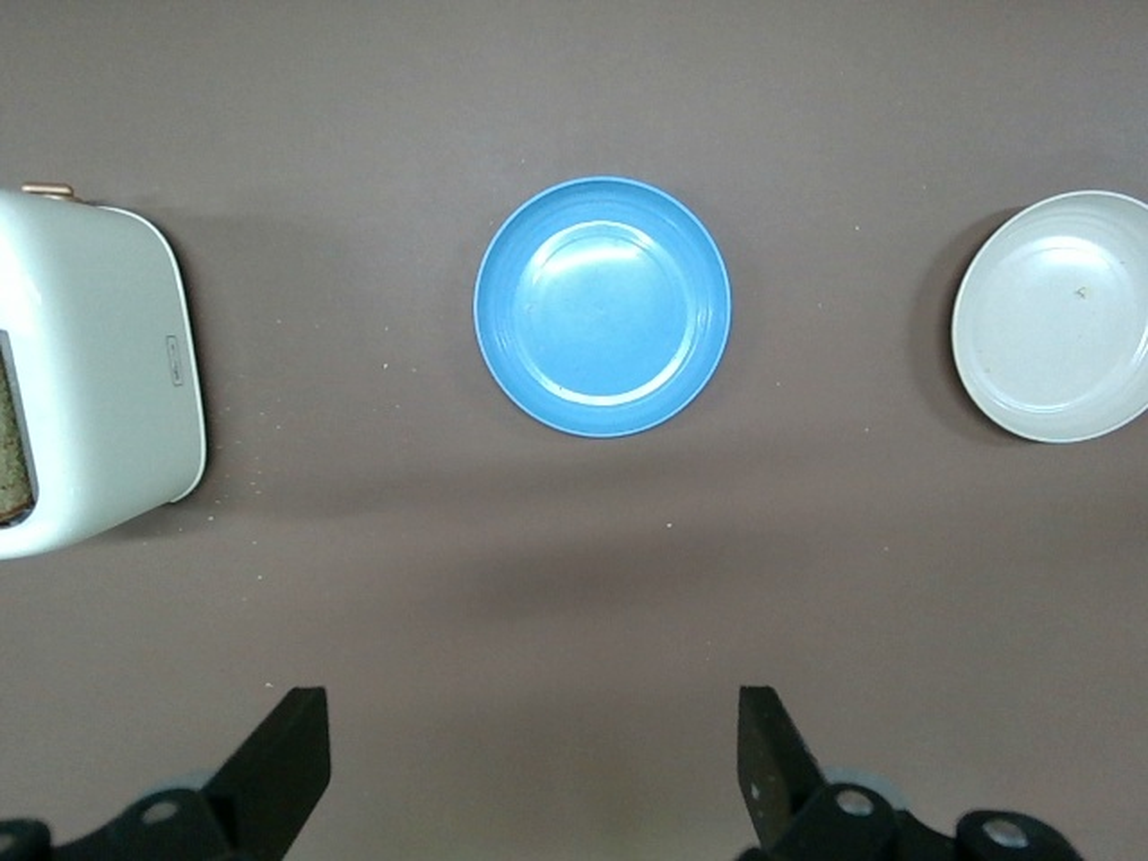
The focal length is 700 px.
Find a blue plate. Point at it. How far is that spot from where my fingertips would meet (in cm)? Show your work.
Where the fingertips would meet: pixel (536, 701), depth ~ 16.4 cm
Blue plate: pixel (603, 282), depth ~ 55.1 cm
Forward = object depth - fingertip depth = 55.1 - 16.4 = 38.7 cm
Right of the fingertips ~ 2.9 cm
Down from the fingertips ~ -18.6 cm
Straight-line distance = sqrt(forward**2 + right**2 + down**2) = sqrt(38.7**2 + 2.9**2 + (-18.6)**2) = 43.0 cm
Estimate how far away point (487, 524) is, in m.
0.59
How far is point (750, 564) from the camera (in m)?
0.60
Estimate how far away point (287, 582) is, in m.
0.60
